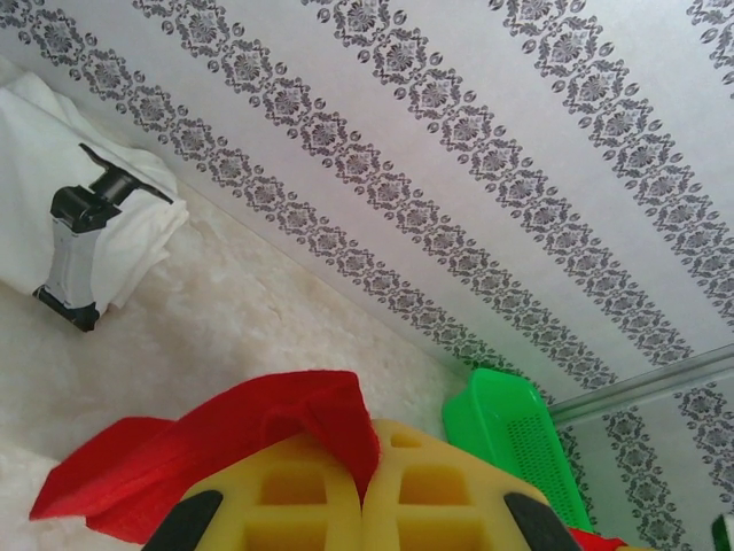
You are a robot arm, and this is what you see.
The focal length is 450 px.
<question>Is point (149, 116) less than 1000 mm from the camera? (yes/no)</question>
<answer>yes</answer>
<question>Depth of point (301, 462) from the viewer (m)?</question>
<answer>approximately 0.073 m</answer>
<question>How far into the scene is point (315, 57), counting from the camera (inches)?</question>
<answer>approximately 20.2 in</answer>
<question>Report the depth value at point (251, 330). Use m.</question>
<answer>approximately 0.608 m</answer>
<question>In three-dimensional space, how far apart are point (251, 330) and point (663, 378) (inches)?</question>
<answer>approximately 29.9 in</answer>
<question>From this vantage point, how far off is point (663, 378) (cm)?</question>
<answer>approximately 83.6 cm</answer>
